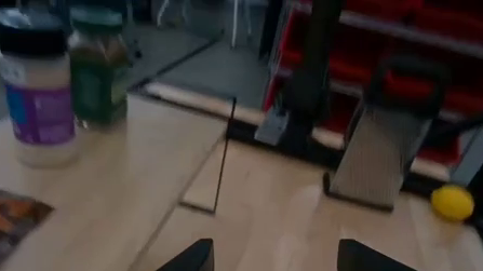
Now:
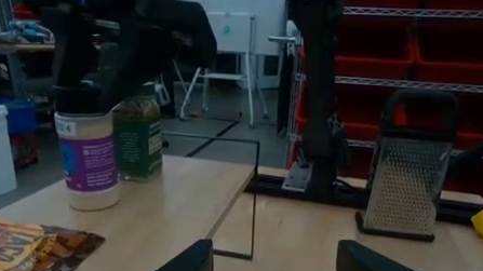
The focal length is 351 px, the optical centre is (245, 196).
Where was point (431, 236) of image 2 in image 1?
[391, 207]
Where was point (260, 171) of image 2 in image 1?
[235, 115]
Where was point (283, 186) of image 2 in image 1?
[256, 135]
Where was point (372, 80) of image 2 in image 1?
[366, 20]
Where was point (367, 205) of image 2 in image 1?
[338, 168]
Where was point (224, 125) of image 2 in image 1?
[203, 42]
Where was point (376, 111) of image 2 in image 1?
[363, 55]
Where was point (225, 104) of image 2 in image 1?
[207, 15]
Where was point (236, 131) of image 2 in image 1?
[215, 50]
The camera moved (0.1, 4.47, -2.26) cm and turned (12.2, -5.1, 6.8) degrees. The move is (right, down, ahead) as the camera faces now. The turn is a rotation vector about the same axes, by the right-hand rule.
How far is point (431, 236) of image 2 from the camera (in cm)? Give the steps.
In image 1: (391, 207)
Lens distortion: small
Corrected for the turn = (391, 207) rotated by (-12.2, 5.1, -6.8) degrees = (438, 265)
Disparity in y = 265 - 236 = 29 px
Pixels from centre = 265 - 196 = 69 px
Depth = (focal length · move down - pixels from centre · move ahead) / disparity = (351 · 4.47 - 69 · (-2.26)) / 29 = (1568.97 - (-155.94)) / 29 = 1724.91 / 29 = 59.5 cm
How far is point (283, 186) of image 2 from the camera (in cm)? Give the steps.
In image 1: (256, 135)
Lens distortion: small
Corrected for the turn = (256, 135) rotated by (-12.2, 5.1, -6.8) degrees = (284, 207)
Disparity in y = 207 - 186 = 21 px
Pixels from centre = 207 - 196 = 11 px
Depth = (focal length · move down - pixels from centre · move ahead) / disparity = (351 · 4.47 - 11 · (-2.26)) / 21 = (1568.97 - (-24.86)) / 21 = 1593.83 / 21 = 75.9 cm
